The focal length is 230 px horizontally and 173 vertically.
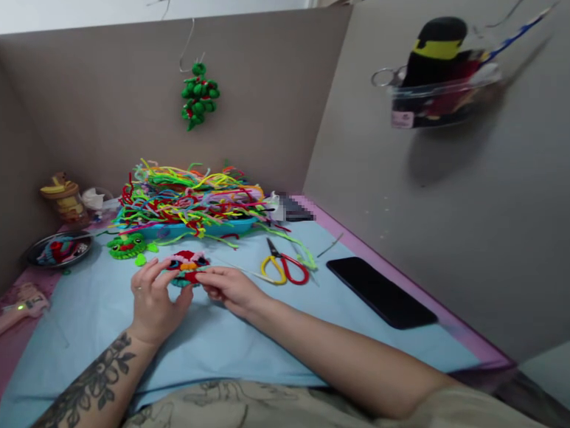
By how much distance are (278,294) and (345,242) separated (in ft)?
0.853

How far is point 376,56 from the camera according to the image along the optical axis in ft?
1.795

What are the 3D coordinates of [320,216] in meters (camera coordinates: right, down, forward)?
(0.086, 0.008, 0.751)

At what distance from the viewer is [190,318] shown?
0.372 m

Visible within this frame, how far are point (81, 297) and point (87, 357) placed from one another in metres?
0.135

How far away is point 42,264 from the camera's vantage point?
1.193 feet

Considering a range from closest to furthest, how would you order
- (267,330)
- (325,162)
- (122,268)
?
(267,330) → (122,268) → (325,162)

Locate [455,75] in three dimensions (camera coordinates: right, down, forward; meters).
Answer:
(0.181, -0.216, 0.356)

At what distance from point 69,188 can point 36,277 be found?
286 millimetres

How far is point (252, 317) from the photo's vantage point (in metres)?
0.376

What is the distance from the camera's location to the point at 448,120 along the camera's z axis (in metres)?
0.403

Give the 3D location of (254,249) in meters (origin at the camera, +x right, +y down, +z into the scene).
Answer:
(-0.072, 0.112, 0.574)

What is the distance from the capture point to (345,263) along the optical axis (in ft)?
1.939

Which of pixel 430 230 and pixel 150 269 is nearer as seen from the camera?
pixel 150 269

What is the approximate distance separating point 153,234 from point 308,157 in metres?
0.564

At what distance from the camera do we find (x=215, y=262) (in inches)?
20.20

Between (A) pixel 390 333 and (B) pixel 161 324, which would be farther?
(A) pixel 390 333

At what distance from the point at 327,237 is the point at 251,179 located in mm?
311

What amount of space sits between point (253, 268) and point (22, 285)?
18.69 inches

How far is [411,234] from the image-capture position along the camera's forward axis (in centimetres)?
55.5

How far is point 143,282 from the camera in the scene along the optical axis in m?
0.285

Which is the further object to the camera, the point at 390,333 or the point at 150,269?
the point at 390,333

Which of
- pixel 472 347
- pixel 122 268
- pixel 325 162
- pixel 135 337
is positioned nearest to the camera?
pixel 135 337
